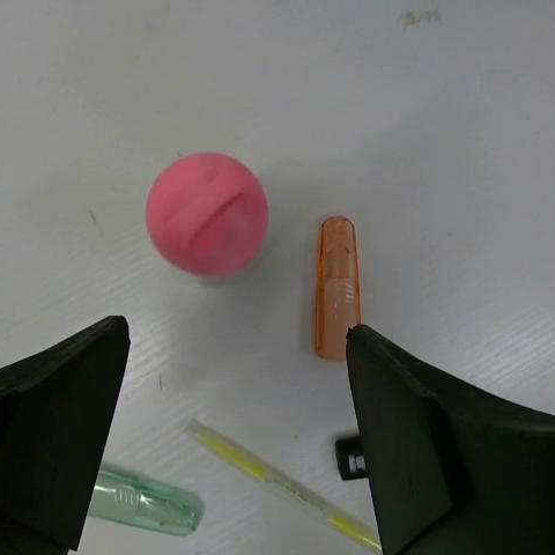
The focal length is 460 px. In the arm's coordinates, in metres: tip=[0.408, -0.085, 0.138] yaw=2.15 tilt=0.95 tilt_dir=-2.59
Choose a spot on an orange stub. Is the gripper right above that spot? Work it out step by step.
Orange stub: at (339, 300)
Going straight down, the gripper lands at: (234, 324)
Offset right in the image ≈ 0.061 m
Offset up in the image ≈ 0.015 m
Image right, in the arm's axes = (cos(yaw), sin(yaw)) = (cos(2.15), sin(2.15)) = (-0.547, 0.837)
Image up, in the arm's axes = (-sin(yaw), cos(yaw)) = (-0.837, -0.547)
Move = offset right · image right + offset up · image up = 0.061 · (-0.547, 0.837) + 0.015 · (-0.837, -0.547) = (-0.046, 0.043) m
New position = tip + move = (0.408, -0.085) + (-0.046, 0.043) = (0.362, -0.042) m
Distance to move = √((-0.046)² + 0.043²) = 0.063 m
Lined up (within 0.02 m)? 0.063 ≥ 0.02, so no
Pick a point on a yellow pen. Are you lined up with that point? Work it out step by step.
Yellow pen: at (213, 439)
Going straight down, the gripper lands at: (234, 324)
Offset right in the image ≈ -0.012 m
Offset up in the image ≈ -0.069 m
Image right, in the arm's axes = (cos(yaw), sin(yaw)) = (cos(2.15), sin(2.15)) = (-0.547, 0.837)
Image up, in the arm's axes = (-sin(yaw), cos(yaw)) = (-0.837, -0.547)
Move = offset right · image right + offset up · image up = -0.012 · (-0.547, 0.837) + (-0.069) · (-0.837, -0.547) = (0.064, 0.028) m
New position = tip + move = (0.408, -0.085) + (0.064, 0.028) = (0.472, -0.057) m
Distance to move = √(0.064² + 0.028²) = 0.070 m
Lined up (within 0.02 m)? 0.070 ≥ 0.02, so no
